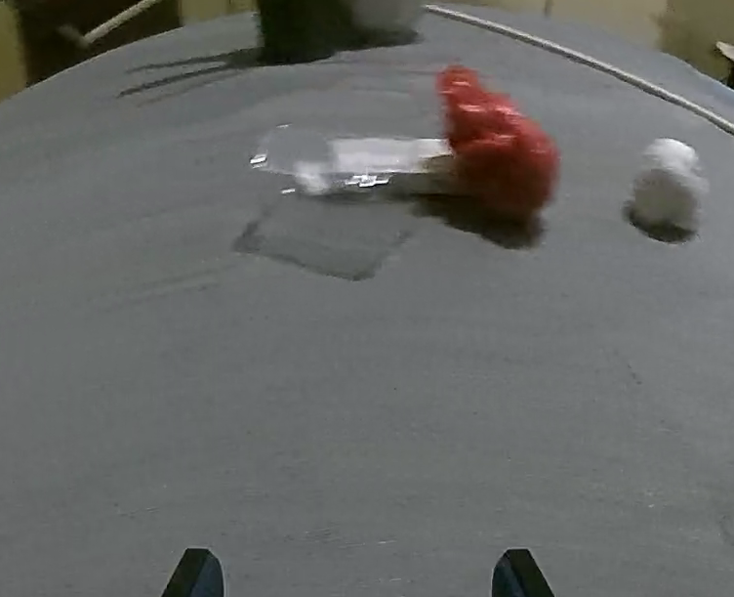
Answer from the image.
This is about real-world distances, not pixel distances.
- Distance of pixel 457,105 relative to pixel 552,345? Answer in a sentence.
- A straight line from pixel 552,345 to pixel 457,105 would be 13.3 cm long.
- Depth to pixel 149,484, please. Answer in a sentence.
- From where the picture was taken, pixel 149,484 is about 19.4 cm away.
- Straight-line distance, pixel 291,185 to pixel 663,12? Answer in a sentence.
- Going straight from pixel 291,185 to pixel 663,12 covers 154.7 cm.
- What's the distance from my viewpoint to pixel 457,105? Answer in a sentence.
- The scene depth at pixel 457,105 is 29.8 cm.
